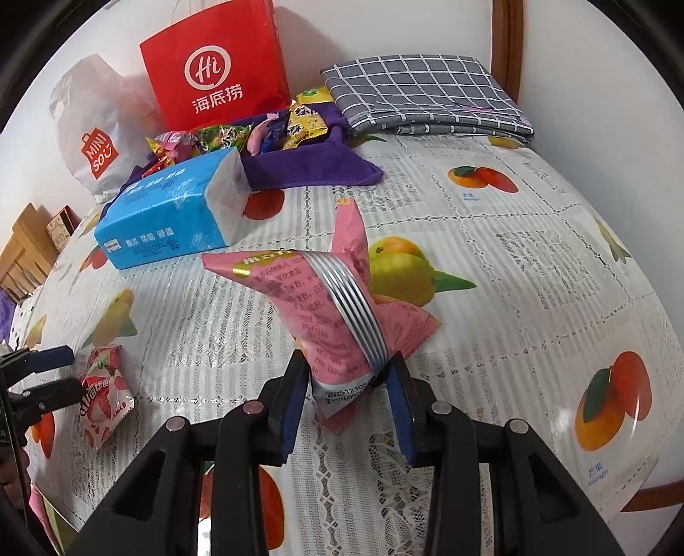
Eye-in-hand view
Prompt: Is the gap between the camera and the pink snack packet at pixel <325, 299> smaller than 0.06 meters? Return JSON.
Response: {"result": false}

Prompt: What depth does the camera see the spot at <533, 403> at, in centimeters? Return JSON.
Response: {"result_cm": 10}

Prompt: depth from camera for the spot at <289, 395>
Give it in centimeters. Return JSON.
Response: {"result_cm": 8}

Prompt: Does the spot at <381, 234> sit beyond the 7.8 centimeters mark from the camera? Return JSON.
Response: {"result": true}

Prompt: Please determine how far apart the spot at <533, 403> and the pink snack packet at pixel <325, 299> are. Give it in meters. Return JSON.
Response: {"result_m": 0.12}

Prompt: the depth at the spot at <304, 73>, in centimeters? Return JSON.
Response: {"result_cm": 38}

